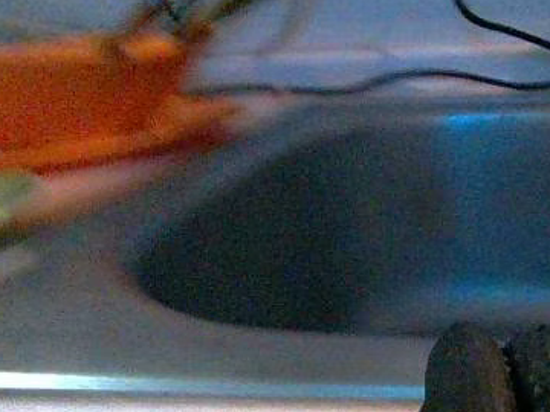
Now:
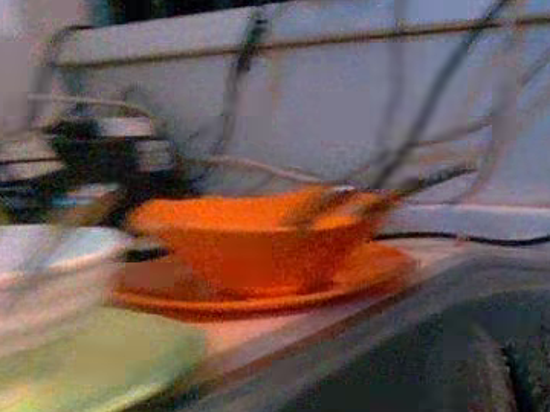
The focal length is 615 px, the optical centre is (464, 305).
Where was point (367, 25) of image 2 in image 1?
out of view
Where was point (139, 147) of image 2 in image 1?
out of view
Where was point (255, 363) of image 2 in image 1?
[98, 201]
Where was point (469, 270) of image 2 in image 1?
[302, 115]
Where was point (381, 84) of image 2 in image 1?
out of view
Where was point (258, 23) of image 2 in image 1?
out of view
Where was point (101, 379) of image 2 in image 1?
out of view
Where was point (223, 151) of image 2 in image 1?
out of view
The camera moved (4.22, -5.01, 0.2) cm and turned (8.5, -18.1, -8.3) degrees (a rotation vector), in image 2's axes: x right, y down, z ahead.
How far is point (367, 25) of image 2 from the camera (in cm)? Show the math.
Match in image 1: out of view, so can't triangulate
Depth ≈ 56.4 cm
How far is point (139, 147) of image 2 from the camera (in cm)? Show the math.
Match in image 1: out of view, so can't triangulate
Depth ≈ 67.7 cm
